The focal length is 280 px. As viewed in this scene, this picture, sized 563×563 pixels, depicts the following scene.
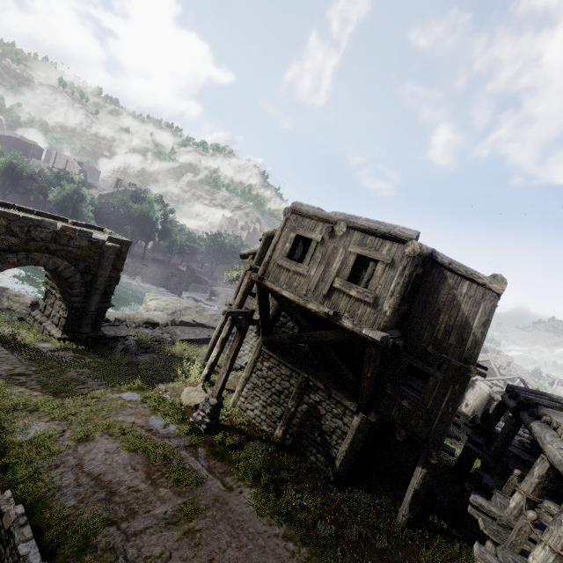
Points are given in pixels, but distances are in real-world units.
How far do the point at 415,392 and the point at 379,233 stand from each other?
9.22m

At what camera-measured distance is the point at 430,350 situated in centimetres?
908

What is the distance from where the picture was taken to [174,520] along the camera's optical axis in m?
6.46

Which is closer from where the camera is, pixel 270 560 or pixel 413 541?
pixel 270 560

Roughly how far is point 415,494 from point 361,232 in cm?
834

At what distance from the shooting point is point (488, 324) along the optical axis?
28.0 feet

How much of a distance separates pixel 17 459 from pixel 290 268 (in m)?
8.55

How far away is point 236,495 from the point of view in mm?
7672

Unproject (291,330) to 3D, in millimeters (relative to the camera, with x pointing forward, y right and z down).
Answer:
(11773, 423, 2042)

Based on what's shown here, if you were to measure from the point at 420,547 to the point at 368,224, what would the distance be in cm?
972

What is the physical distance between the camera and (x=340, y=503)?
29.2ft

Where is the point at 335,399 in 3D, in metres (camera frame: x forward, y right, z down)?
(10.30, 1.98, 4.33)

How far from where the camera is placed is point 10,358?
1087 cm

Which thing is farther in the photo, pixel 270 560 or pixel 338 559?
pixel 338 559

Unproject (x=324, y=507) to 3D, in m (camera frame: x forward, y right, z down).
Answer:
(8.59, 1.30, 6.88)

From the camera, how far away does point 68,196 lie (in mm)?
40625

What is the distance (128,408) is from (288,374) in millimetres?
5848

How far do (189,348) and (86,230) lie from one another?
9.33 metres

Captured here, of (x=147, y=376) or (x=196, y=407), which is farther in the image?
(x=147, y=376)

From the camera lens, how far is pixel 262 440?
1057 cm

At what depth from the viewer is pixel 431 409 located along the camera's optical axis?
8914 mm

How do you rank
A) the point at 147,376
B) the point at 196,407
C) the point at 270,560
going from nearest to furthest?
the point at 270,560, the point at 196,407, the point at 147,376

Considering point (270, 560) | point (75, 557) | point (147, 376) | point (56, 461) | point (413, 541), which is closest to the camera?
point (75, 557)
